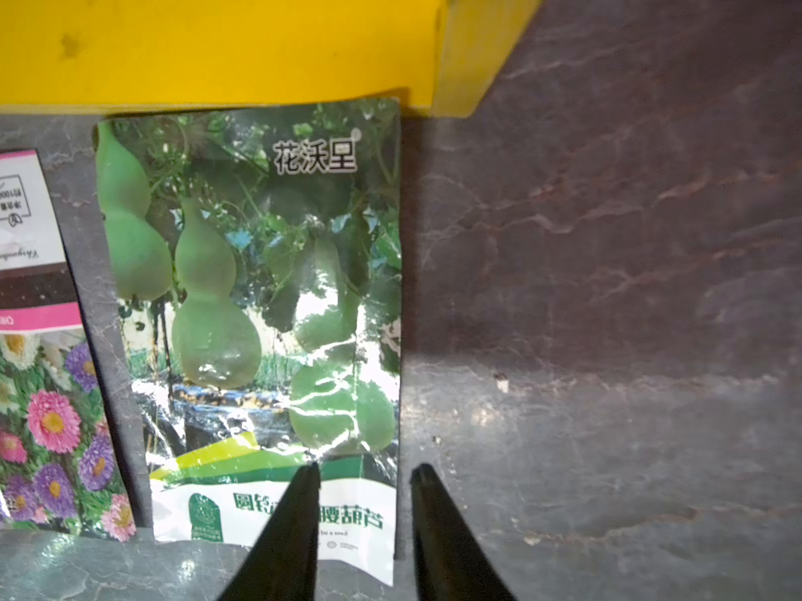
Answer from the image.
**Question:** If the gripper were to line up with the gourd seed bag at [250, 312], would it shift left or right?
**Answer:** left

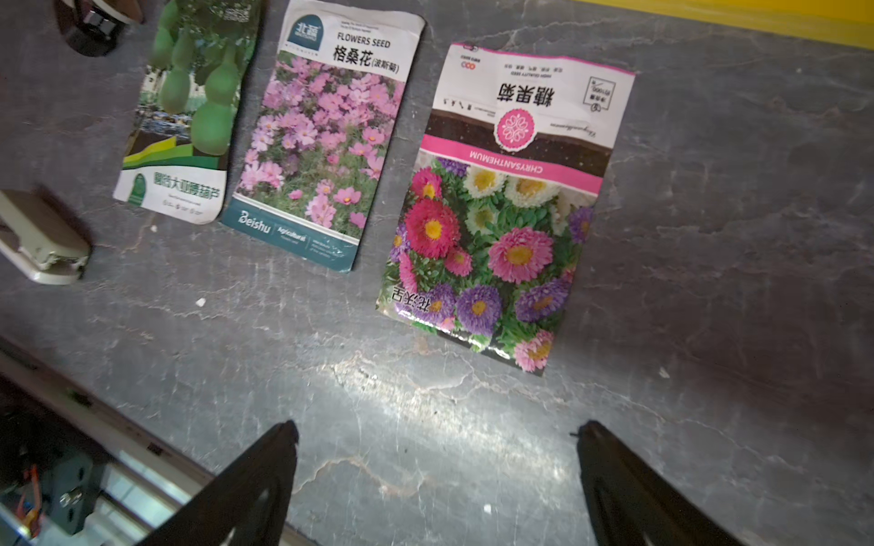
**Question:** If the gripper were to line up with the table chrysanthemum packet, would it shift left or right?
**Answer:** right

